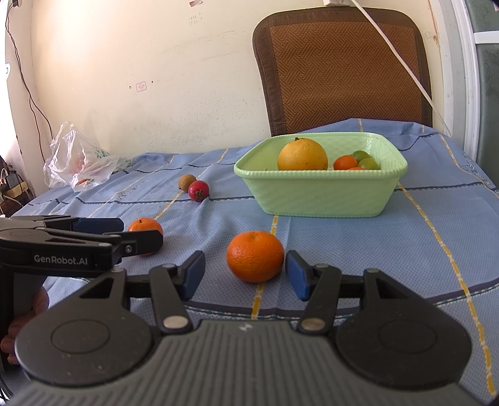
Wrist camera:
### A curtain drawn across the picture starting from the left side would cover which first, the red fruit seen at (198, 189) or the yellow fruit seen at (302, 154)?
The red fruit

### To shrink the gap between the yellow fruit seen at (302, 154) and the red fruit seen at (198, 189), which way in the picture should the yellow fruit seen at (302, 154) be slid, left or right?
Left

